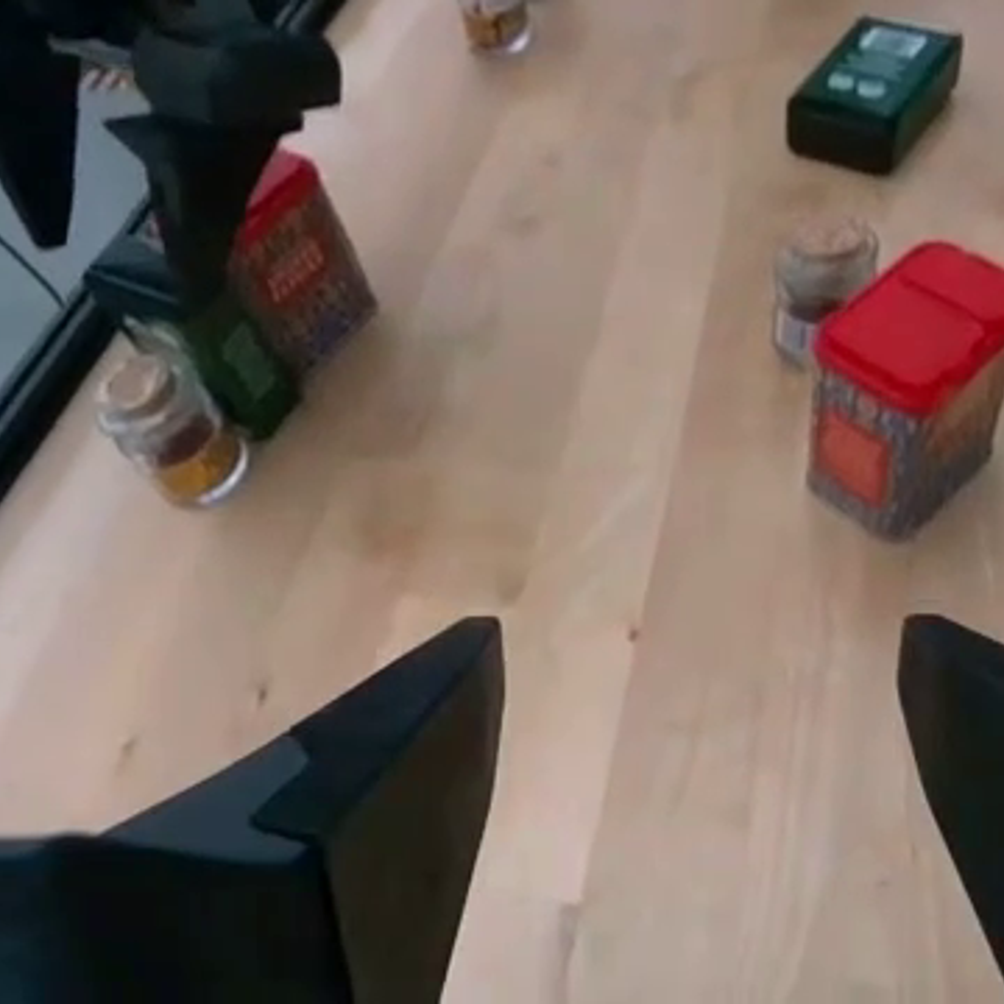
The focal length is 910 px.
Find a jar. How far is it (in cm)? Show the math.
Position in the image: (160, 416)
Edge pixels: (115, 370), (233, 488)
Size in the image = sqrt((233 - 115)^2 + (488 - 370)^2) = 167 px
True size: about 6.5 cm
Distance = focal length * true size / size in the image = 910 * 6.5 / 167 = 35.4 cm
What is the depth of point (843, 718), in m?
0.295
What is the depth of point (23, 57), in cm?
31.4
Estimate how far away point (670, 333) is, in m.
0.405
